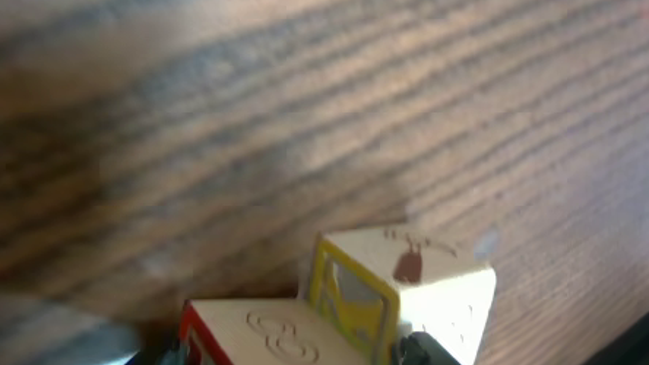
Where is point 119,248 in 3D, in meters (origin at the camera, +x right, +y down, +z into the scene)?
(-0.039, 0.013, 0.087)

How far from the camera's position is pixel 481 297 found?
113mm

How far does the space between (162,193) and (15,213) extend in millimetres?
25

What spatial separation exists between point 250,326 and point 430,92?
0.071m

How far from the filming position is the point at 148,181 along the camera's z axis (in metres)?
0.086

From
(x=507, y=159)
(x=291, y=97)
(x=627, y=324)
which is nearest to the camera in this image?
(x=291, y=97)

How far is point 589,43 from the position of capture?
155 mm

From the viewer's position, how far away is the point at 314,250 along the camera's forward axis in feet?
0.377

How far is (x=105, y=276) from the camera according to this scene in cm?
8.7

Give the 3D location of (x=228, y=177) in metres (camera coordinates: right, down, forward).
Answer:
(-0.020, -0.001, 0.096)

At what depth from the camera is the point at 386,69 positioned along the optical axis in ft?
0.363

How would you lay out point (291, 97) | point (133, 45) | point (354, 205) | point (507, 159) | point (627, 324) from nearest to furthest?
point (133, 45)
point (291, 97)
point (354, 205)
point (507, 159)
point (627, 324)

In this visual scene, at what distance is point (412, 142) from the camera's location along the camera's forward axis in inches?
4.88

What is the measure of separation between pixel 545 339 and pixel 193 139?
0.189m

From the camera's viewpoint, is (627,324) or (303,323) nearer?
(303,323)

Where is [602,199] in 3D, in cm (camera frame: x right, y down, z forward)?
(11.1, 0.7, 19.7)

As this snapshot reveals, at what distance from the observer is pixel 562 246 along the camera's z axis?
0.191m

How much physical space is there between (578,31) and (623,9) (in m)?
0.024

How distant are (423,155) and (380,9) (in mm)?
41

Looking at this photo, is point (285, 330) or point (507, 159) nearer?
point (285, 330)

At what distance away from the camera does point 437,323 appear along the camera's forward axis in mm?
105

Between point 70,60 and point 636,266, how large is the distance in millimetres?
268

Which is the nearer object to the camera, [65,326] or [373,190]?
[65,326]
